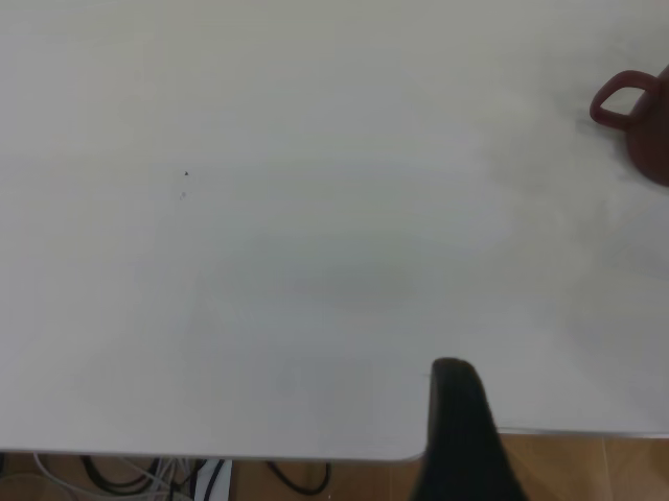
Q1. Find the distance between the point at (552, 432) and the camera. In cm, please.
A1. 47.5 centimetres

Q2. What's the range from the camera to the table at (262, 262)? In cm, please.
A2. 52.7 centimetres

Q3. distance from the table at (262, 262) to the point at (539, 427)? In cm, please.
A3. 24.8 centimetres

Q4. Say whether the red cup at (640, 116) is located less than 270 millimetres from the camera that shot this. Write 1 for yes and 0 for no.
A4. 0

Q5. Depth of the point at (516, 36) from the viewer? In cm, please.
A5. 62.0 centimetres

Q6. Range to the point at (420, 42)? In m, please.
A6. 0.618 metres

